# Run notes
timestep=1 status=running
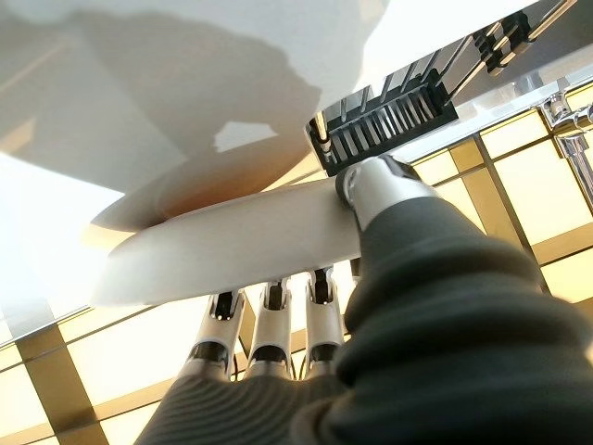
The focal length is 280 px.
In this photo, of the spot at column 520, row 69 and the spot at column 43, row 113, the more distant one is the spot at column 520, row 69.
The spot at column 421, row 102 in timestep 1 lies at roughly 0.428 m from the camera.
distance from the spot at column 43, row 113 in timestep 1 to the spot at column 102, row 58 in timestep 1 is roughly 0.024 m
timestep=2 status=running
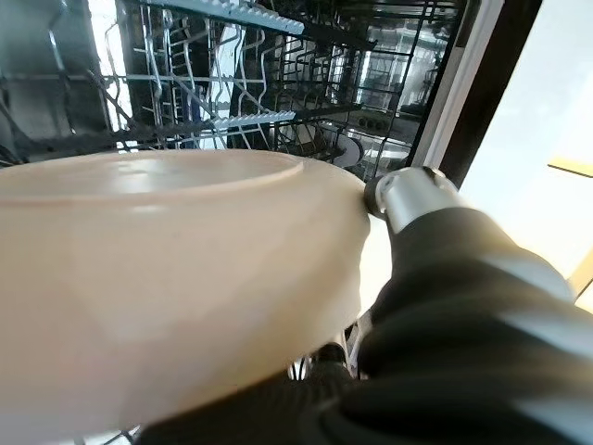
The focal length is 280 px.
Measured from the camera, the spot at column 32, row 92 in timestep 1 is 0.068 m away.
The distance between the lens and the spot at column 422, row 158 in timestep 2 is 0.273 m.
